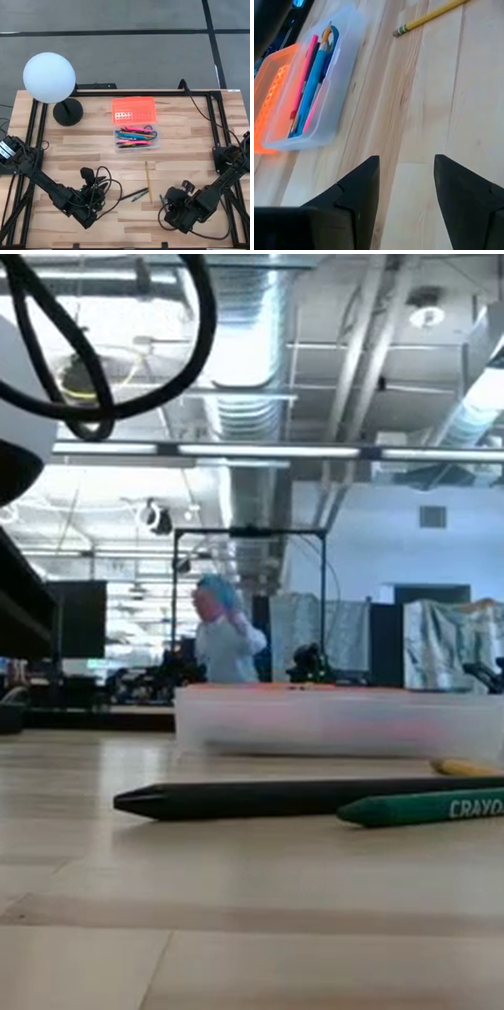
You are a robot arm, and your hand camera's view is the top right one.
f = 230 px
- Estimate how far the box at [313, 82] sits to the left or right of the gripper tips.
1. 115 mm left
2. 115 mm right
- 1.
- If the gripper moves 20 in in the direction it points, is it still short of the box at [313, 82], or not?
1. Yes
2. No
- 2.
